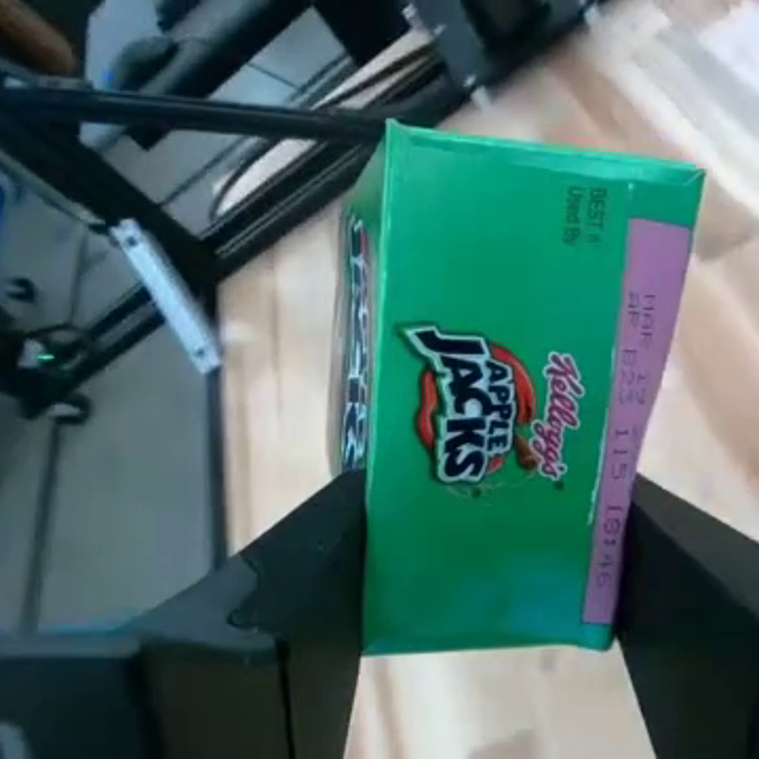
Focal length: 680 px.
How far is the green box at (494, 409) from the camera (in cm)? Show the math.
Physical span ≈ 6.8 cm
Edges: (463, 647), (530, 144)
Span in the image = √((530 − 463)² + (647 − 144)²) = 507 px
Depth = focal length × physical span / span in the image = 680 × 6.8 / 507 = 9.1 cm
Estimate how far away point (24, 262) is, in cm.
352.7
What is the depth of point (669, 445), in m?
0.352
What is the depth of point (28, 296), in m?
3.415
